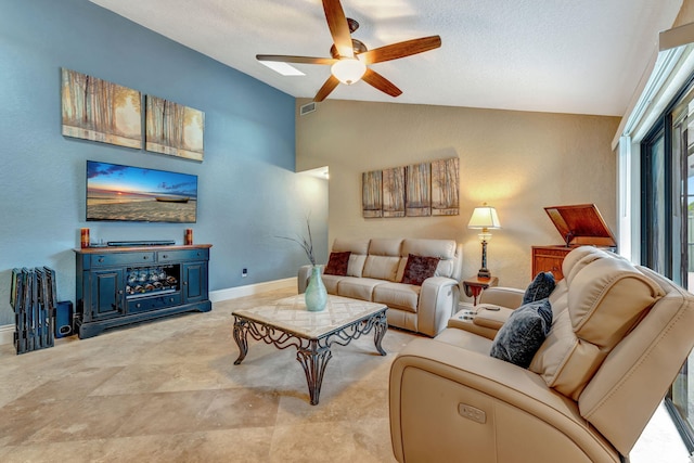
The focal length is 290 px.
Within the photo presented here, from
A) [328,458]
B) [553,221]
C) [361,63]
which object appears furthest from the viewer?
[553,221]

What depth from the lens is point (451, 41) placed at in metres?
2.25

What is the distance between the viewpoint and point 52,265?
3080 millimetres

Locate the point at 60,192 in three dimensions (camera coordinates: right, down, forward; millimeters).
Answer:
(-3078, -419, 3125)

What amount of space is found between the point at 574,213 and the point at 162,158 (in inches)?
188

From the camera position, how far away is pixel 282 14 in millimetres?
2754

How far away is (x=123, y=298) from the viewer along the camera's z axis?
3201 millimetres

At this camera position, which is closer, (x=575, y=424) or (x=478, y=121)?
(x=575, y=424)

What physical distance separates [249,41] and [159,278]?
3142 millimetres

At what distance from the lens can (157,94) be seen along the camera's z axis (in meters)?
3.86

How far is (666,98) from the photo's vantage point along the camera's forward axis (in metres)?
1.64

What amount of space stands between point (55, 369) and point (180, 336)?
925 millimetres

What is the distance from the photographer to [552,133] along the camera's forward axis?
10.4 feet

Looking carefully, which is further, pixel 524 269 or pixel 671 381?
pixel 524 269

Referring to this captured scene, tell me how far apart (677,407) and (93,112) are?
18.4 feet

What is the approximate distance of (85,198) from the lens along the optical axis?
3.28 m

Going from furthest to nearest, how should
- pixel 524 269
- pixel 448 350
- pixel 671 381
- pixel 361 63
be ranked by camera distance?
pixel 524 269 → pixel 361 63 → pixel 448 350 → pixel 671 381

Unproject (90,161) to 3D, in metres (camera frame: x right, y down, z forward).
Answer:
(-2.91, -0.80, 3.30)

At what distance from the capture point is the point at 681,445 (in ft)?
4.83

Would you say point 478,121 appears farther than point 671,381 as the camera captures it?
Yes

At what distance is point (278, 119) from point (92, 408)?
4786 millimetres

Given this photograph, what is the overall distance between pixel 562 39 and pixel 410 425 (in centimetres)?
238

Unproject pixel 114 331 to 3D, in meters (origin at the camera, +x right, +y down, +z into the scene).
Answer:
(-2.54, 1.09, 3.18)
